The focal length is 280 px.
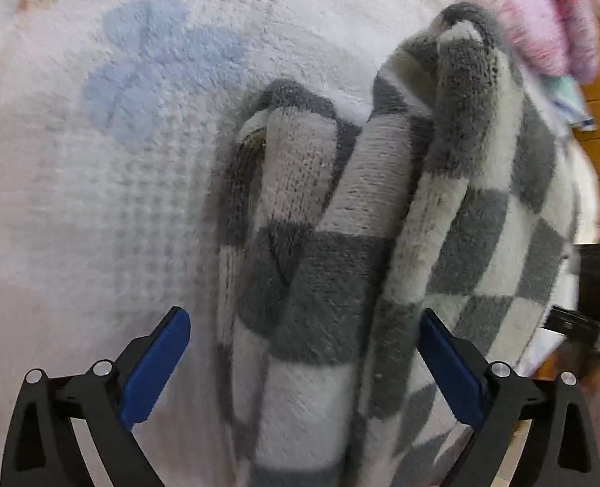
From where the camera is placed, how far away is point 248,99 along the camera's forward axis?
0.483 ft

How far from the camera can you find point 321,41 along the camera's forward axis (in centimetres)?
17.1

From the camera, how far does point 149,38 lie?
0.371 ft

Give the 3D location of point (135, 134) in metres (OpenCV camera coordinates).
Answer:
(-0.084, -0.055, 0.118)

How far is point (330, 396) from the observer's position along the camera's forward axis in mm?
92

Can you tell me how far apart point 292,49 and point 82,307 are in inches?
7.95

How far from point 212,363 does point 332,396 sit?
78 mm

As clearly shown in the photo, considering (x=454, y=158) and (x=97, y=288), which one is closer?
(x=454, y=158)

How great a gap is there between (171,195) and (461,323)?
15.5 centimetres

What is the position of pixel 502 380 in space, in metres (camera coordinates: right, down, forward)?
(0.060, 0.041, 0.059)

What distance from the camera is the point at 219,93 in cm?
13.8

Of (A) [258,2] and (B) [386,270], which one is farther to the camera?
(A) [258,2]

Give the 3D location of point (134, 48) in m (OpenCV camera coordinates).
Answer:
(-0.095, -0.110, 0.110)

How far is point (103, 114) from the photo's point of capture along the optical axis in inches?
4.22

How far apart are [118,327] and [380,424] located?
13.0 centimetres

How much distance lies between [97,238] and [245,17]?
0.166 meters

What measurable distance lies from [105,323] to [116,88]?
0.402 feet

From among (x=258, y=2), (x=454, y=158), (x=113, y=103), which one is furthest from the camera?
(x=258, y=2)

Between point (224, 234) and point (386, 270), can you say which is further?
point (224, 234)

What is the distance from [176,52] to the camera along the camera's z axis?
12.3cm

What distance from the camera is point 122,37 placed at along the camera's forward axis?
104mm

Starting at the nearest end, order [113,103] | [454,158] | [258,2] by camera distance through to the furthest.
[454,158]
[113,103]
[258,2]

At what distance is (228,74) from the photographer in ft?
0.460
